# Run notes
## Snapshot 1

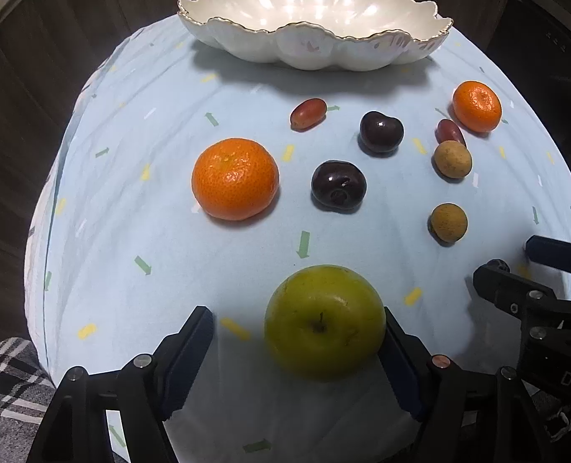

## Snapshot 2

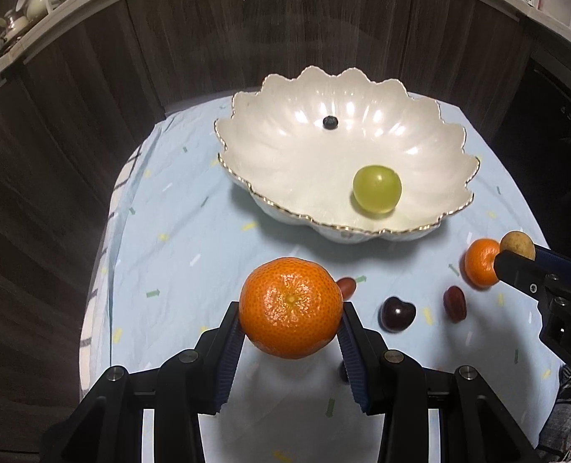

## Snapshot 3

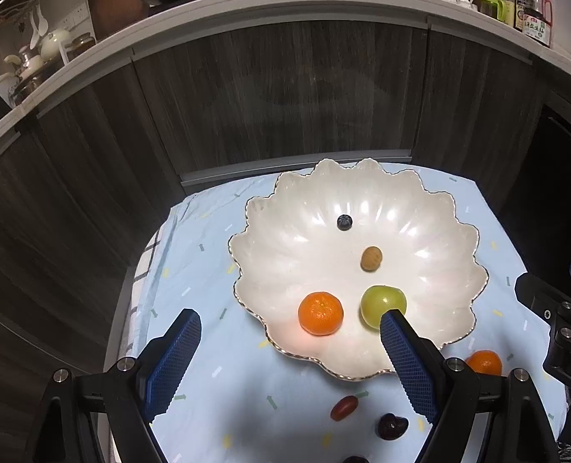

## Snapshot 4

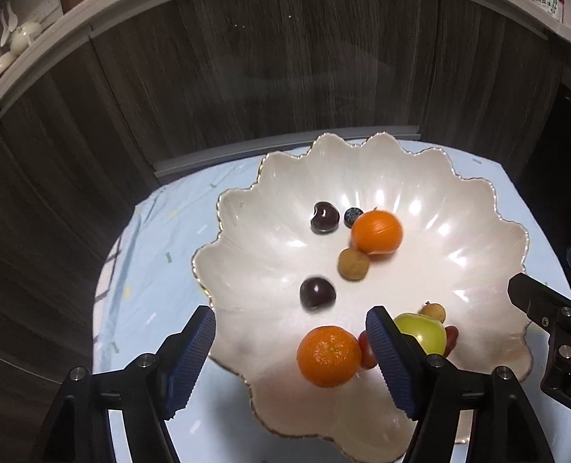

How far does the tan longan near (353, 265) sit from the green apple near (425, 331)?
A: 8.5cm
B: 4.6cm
A
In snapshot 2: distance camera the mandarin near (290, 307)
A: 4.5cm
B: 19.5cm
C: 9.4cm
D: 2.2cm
C
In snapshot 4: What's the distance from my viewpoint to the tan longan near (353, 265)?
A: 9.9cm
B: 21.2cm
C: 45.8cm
B
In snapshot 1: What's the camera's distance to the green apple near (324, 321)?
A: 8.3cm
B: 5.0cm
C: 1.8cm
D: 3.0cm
A
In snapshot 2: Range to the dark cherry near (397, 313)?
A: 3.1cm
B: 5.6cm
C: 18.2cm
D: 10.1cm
C
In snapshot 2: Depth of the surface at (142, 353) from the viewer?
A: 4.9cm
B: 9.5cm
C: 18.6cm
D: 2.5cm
C
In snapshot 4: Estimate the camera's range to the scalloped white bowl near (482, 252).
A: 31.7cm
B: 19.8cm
B
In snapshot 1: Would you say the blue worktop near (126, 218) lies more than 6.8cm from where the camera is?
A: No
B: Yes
B
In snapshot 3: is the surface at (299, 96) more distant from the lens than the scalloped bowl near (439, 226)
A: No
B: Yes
B
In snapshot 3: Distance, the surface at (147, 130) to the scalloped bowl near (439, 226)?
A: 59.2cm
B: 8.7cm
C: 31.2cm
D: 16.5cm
A
